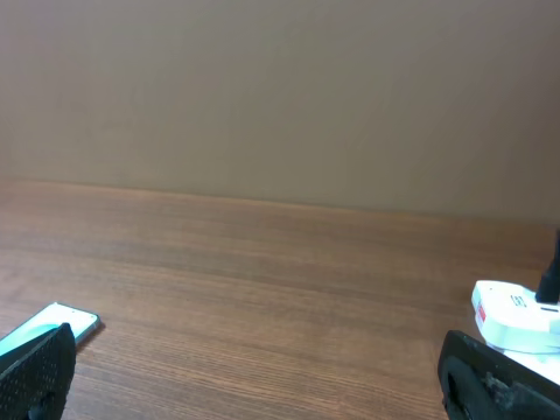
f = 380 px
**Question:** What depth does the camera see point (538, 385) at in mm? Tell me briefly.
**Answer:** Estimated at 68 mm.

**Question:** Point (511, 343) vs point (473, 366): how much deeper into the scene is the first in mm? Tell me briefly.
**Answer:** Point (511, 343) sits 226 mm further back.

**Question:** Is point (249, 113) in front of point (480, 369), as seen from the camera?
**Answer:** no

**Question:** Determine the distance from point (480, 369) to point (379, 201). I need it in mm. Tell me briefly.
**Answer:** They're about 550 mm apart.

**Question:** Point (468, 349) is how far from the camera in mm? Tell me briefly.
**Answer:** It's roughly 86 mm from the lens.

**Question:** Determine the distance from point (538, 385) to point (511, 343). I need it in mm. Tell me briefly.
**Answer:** It comes to 288 mm.

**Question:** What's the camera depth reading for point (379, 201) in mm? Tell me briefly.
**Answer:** Depth: 617 mm.

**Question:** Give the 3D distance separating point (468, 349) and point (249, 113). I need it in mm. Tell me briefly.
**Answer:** Close to 551 mm.

